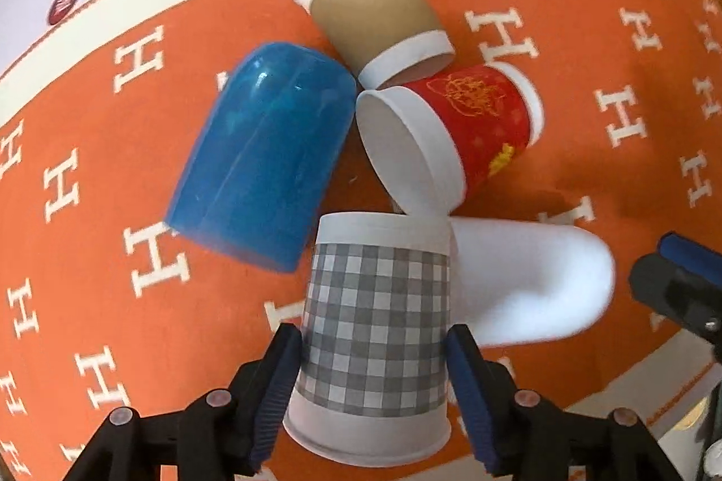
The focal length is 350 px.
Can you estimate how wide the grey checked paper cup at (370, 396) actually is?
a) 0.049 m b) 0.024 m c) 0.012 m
a

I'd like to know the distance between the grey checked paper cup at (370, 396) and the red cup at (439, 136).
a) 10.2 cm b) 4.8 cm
a

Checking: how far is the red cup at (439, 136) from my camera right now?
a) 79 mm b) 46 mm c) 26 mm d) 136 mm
d

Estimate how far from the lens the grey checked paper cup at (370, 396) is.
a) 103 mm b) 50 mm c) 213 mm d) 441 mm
a

